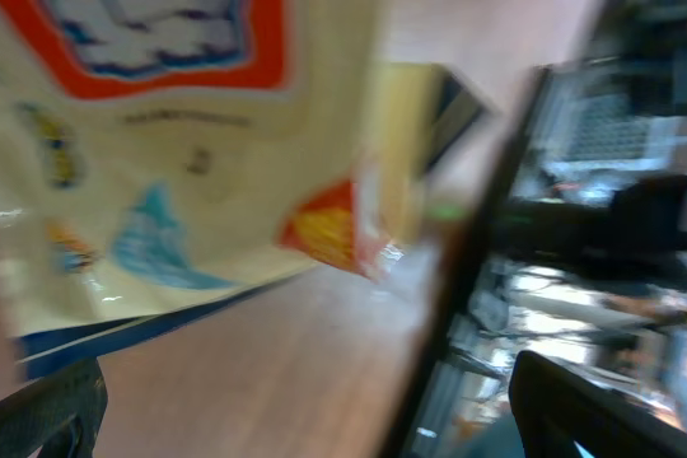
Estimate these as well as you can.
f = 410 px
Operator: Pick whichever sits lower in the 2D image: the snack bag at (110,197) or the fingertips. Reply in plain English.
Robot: The fingertips are lower in the 2D image.
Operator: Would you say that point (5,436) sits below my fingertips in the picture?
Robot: Yes.
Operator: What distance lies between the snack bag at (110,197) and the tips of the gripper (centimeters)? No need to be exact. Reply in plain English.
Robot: Around 14 centimetres to the snack bag at (110,197).
